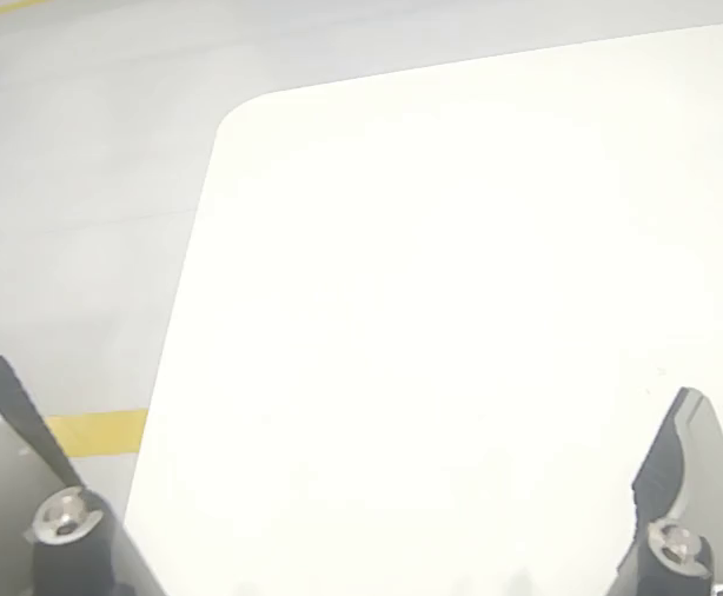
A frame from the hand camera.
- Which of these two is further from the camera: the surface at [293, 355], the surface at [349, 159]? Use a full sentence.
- Of the surface at [293, 355] and the surface at [349, 159], the one farther from the camera is the surface at [349, 159].
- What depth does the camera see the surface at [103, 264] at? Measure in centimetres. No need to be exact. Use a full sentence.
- The surface at [103, 264] sits 156 cm from the camera.
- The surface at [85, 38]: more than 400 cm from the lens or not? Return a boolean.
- false
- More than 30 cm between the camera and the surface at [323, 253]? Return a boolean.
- true
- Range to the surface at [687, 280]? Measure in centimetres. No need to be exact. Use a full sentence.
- Looking through the camera, the surface at [687, 280] is about 34 cm away.
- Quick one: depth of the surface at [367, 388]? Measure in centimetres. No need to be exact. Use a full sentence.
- Looking through the camera, the surface at [367, 388] is about 33 cm away.
